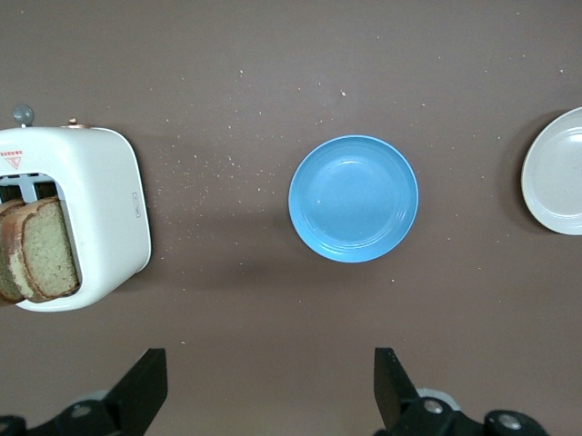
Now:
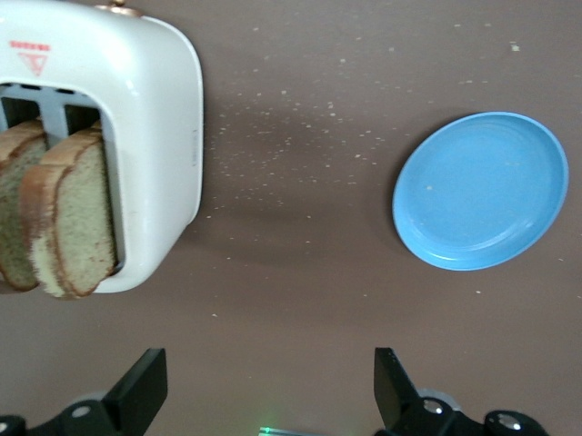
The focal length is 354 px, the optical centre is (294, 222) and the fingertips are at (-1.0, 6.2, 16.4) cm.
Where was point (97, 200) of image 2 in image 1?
[57, 238]
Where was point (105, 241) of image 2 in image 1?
[67, 266]
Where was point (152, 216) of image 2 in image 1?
[100, 246]
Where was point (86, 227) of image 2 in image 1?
[49, 253]
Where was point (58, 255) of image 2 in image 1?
[26, 265]
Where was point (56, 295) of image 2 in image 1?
[29, 296]
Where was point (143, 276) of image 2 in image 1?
[100, 292]
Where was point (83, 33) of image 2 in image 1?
[39, 139]
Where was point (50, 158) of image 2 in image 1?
[21, 210]
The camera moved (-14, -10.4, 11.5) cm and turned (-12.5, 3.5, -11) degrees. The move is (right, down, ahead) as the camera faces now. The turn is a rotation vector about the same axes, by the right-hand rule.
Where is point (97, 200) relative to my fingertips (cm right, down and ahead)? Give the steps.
In image 1: (57, 238)
Lens distortion: small
Corrected for the turn = (57, 238) rotated by (12.5, -3.5, 11) degrees = (26, 108)
Shift in y = 108 - 200 = -92 px
Pixels from centre = 108 - 222 = -114 px
Depth = (focal length * move down - pixels from centre * move ahead) / shift = (354 * (-10.4) - (-114) * 11.5) / (-92) = (-3681.6 - (-1311)) / (-92) = -2370.6 / (-92) = 25.8 cm
Right of the camera = (x - centre x) * depth / focal length = (97 - 294) * 25.8 / 354 = -14.4 cm
Down from the camera = (y - centre y) * depth / focal length = (200 - 222) * 25.8 / 354 = -1.6 cm
Offset = (right, down, depth) - fingertips = (-14.4, -1.6, 25.8) - (-1.0, 6.2, 16.4) = (-13.4, -7.8, 9.4) cm
Would the fingertips close on that exact spot? no
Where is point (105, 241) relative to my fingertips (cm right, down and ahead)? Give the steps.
In image 1: (67, 266)
Lens distortion: small
Corrected for the turn = (67, 266) rotated by (12.5, -3.5, 11) degrees = (36, 140)
Shift in y = 140 - 241 = -101 px
Pixels from centre = 140 - 222 = -82 px
Depth = (focal length * move down - pixels from centre * move ahead) / shift = (354 * (-10.4) - (-82) * 11.5) / (-101) = (-3681.6 - (-943)) / (-101) = -2738.6 / (-101) = 27.1 cm
Right of the camera = (x - centre x) * depth / focal length = (105 - 294) * 27.1 / 354 = -14.5 cm
Down from the camera = (y - centre y) * depth / focal length = (241 - 222) * 27.1 / 354 = 1.5 cm
Offset = (right, down, depth) - fingertips = (-14.5, 1.5, 27.1) - (-1.0, 6.2, 16.4) = (-13.5, -4.7, 10.7) cm
Would the fingertips close on that exact spot? no
